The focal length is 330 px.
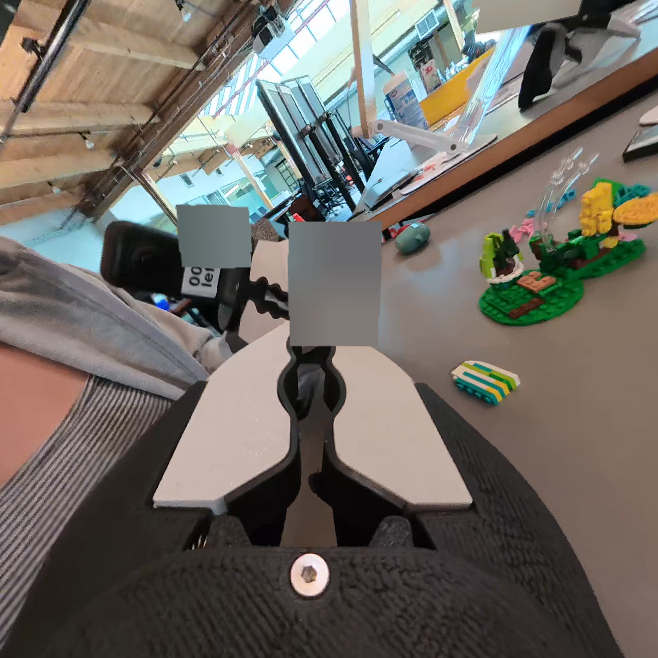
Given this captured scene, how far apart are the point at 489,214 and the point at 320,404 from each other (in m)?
0.350

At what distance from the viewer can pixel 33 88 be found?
3121 millimetres

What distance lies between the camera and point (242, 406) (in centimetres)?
8.4

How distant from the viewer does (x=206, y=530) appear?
57 millimetres

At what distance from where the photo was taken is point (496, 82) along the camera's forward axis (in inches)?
22.06

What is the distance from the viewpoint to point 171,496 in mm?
61

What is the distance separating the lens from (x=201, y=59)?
4.943 meters

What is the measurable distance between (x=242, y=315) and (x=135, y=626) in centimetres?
18.5

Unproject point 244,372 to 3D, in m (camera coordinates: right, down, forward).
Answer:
(-0.026, 0.014, 0.097)

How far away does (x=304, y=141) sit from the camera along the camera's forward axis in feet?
3.536

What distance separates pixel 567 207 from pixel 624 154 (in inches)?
3.05

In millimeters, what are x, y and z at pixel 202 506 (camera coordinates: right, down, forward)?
(-25, 35, 60)

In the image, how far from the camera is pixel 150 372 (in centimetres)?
28.2

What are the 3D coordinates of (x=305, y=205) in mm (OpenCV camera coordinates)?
(-329, -1578, 4351)

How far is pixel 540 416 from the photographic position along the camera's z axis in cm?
19.0

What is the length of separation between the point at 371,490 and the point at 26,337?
283mm
